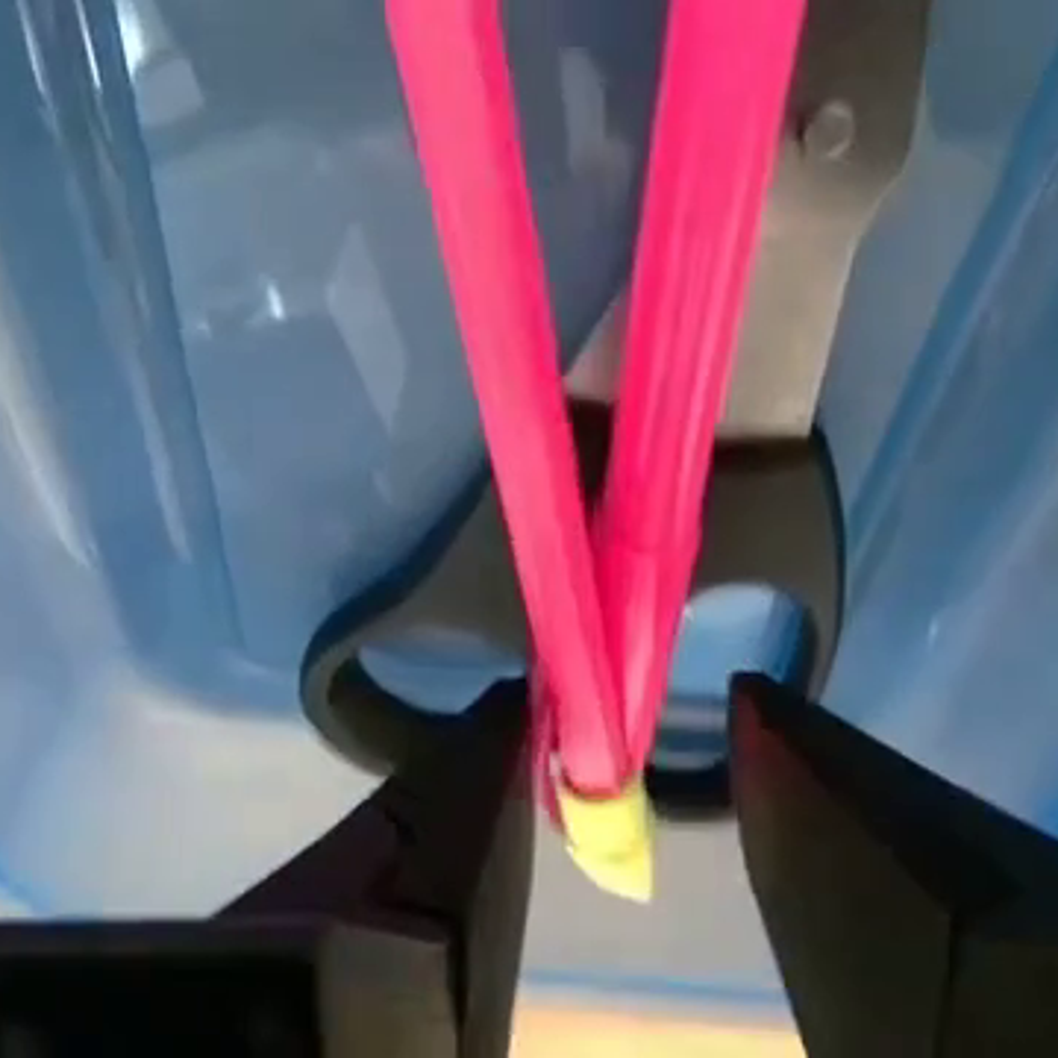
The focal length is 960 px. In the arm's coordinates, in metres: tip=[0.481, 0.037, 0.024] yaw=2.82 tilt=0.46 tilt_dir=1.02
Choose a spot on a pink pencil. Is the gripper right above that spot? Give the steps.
Pink pencil: at (571, 501)
Going straight down, the gripper lands at: (621, 705)
Gap right in the image ≈ -0.007 m
Gap up in the image ≈ 0.027 m
Image right, in the arm's axes = (cos(yaw), sin(yaw)) = (cos(2.82), sin(2.82)) = (-0.949, 0.316)
Image up, in the arm's axes = (-sin(yaw), cos(yaw)) = (-0.316, -0.949)
Move = gap right · image right + gap up · image up = -0.007 · (-0.949, 0.316) + 0.027 · (-0.316, -0.949) = (-0.002, -0.028) m
Goal = tip + move = (0.481, 0.037) + (-0.002, -0.028) = (0.479, 0.009) m
Length of the move = √((-0.002)² + (-0.028)²) = 0.028 m
Lined up (within 0.02 m)? 0.028 ≥ 0.02, so no
